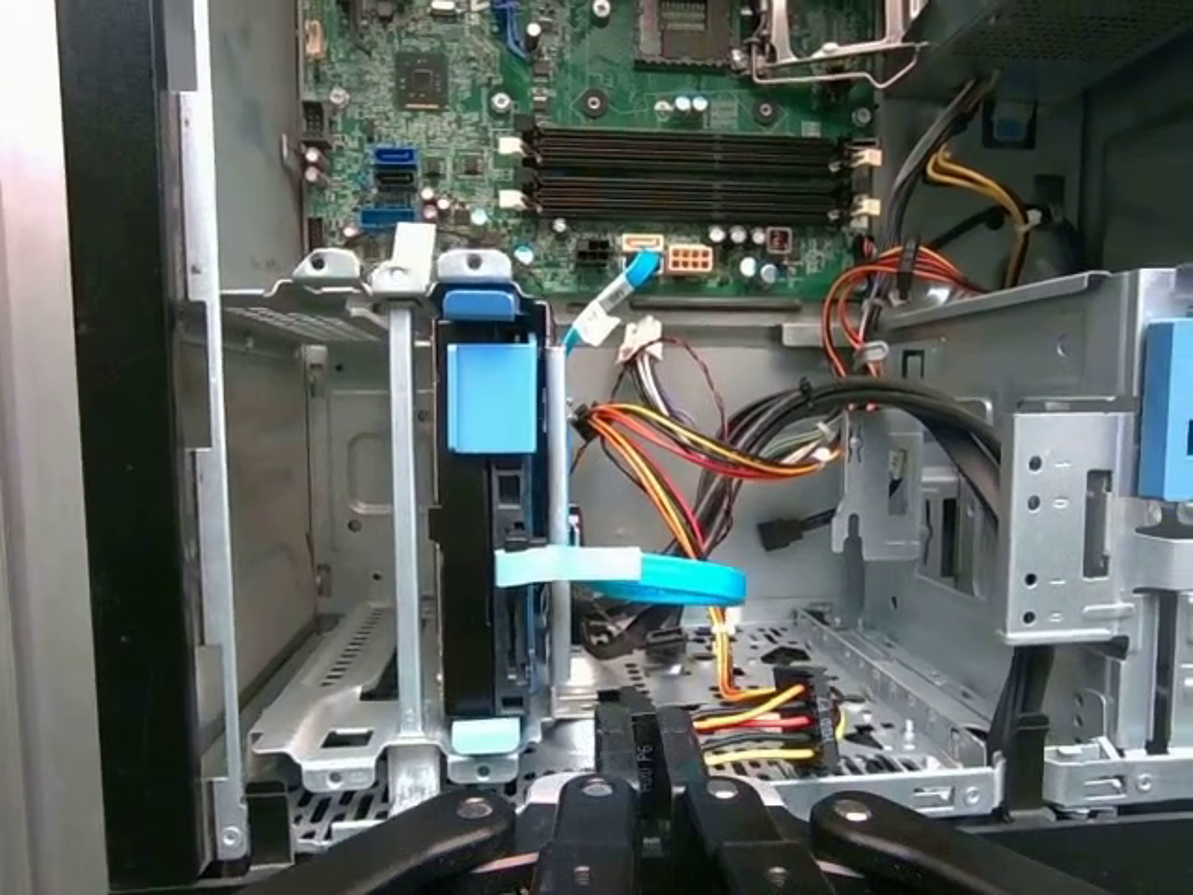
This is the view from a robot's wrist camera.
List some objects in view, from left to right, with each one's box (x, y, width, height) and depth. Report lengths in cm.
1. metal drive cage: [252, 241, 934, 609], 29.2 cm
2. green motherboard: [302, 0, 570, 302], 30.3 cm
3. multicolored wire bundle: [578, 403, 259, 358], 32.9 cm
4. black cable: [580, 606, 102, 54], 27.7 cm
5. black cable: [585, 377, 416, 281], 24.5 cm
6. black cable: [757, 509, 80, 43], 34.5 cm
7. multicolored wire bundle: [820, 246, 160, 133], 29.1 cm
8. black cable: [878, 78, 116, 172], 31.1 cm
9. black cable: [925, 205, 83, 47], 34.2 cm
10. multicolored wire bundle: [926, 145, 105, 142], 29.6 cm
11. black cable: [986, 645, 69, 114], 21.0 cm
12. black cable: [1042, 214, 48, 60], 34.3 cm

